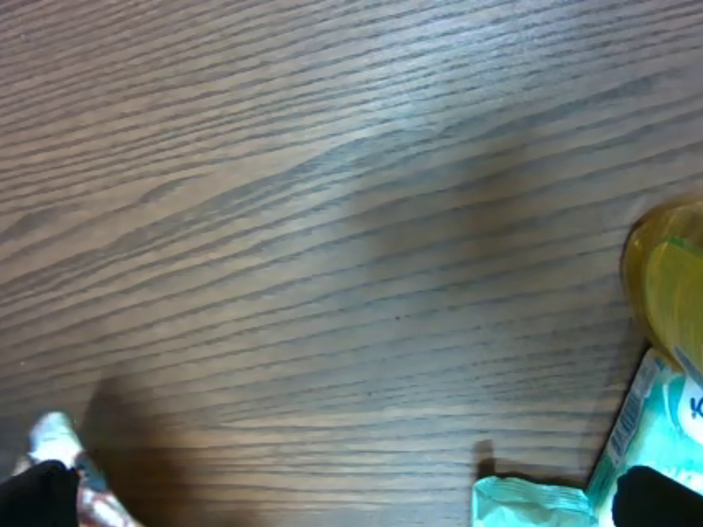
To get my fingers lined up with the barcode @ column 626, row 423, which way and how far do I move sideways? About 108 mm right.
